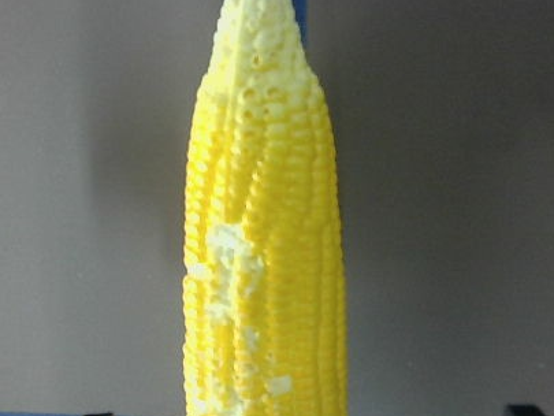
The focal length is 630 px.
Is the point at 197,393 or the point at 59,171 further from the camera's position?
the point at 59,171

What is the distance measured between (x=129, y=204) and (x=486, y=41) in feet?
0.419

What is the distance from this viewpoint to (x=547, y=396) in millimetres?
234

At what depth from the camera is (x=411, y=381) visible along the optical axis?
0.765 ft

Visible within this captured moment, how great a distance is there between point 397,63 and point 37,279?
0.475ft

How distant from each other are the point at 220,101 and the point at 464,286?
0.364 ft

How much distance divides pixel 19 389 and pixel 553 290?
19.7cm

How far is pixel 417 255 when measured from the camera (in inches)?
8.66

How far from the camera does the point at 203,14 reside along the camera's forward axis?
0.198 m

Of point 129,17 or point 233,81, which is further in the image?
point 129,17

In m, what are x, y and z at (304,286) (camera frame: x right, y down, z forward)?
(0.008, 0.022, 0.178)

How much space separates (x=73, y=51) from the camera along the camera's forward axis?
202 mm

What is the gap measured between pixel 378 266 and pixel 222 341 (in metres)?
0.068

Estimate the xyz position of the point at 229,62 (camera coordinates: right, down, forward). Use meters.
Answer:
(-0.013, -0.040, 0.171)

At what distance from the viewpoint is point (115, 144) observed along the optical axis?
0.690 ft

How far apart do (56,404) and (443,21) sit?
0.636ft

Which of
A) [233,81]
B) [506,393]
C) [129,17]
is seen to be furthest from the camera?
[506,393]

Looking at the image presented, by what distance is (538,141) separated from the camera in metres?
0.208

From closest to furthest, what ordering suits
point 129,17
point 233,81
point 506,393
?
point 233,81 < point 129,17 < point 506,393

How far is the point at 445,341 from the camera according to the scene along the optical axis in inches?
9.00

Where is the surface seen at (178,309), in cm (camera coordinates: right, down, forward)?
(-3.5, 3.7, 22.7)

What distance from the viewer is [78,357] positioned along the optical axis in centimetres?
23.3
